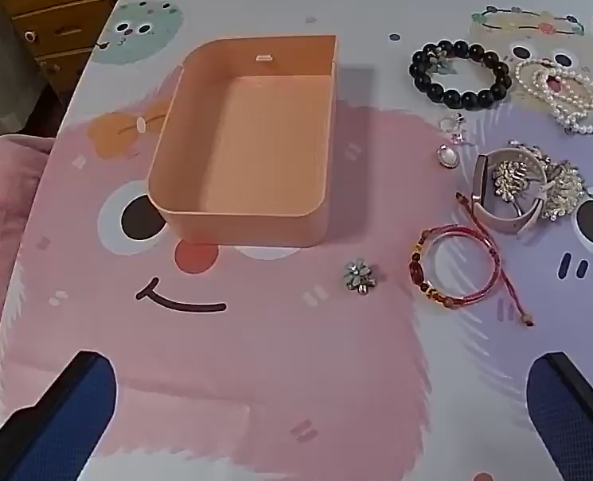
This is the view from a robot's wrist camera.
Camera distance of the spot at pixel (x=166, y=145) (centimetres)? No need to be exact. Just the number.

36

What distance separates the spot at pixel (x=414, y=46) from the spot at pixel (x=297, y=471) (centimetres)? No need to be exact. Just the number.

39

the camera and the spot at pixel (x=431, y=392) less than 10 centimetres apart? (Y/N)

N.

please estimate depth for the spot at pixel (x=297, y=471)
In centimetres, please. No need to be exact. Just the number.

28

Need to know if the spot at pixel (x=221, y=188) is further from the camera than the spot at pixel (x=52, y=134). (Y/N)

N.

What's the depth of the spot at pixel (x=414, y=46) in this frame (centimetres)? No need to be exact. Just the number.

44

Could you estimate how far the spot at pixel (x=195, y=436) is from the camera (centimetres)? No need to be exact. Just the number.

30

